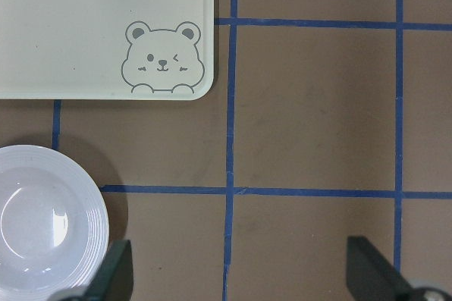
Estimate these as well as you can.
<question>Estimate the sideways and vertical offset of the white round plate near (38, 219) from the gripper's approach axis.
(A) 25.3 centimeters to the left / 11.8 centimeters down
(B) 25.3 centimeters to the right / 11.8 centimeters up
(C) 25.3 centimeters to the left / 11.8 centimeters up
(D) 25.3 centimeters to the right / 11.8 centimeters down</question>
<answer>(A) 25.3 centimeters to the left / 11.8 centimeters down</answer>
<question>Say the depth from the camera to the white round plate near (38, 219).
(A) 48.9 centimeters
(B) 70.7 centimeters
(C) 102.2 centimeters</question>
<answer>(A) 48.9 centimeters</answer>
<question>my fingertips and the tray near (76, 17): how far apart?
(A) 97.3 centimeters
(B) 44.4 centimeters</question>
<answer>(B) 44.4 centimeters</answer>
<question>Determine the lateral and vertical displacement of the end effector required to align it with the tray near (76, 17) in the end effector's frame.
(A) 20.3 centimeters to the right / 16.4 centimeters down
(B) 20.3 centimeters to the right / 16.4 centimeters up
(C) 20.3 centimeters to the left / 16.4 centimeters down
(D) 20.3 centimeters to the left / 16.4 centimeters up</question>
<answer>(D) 20.3 centimeters to the left / 16.4 centimeters up</answer>
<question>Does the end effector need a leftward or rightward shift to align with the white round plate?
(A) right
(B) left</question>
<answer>(B) left</answer>
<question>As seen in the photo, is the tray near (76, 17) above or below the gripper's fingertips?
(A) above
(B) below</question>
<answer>(A) above</answer>
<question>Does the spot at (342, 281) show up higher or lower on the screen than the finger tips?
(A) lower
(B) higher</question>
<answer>(A) lower</answer>
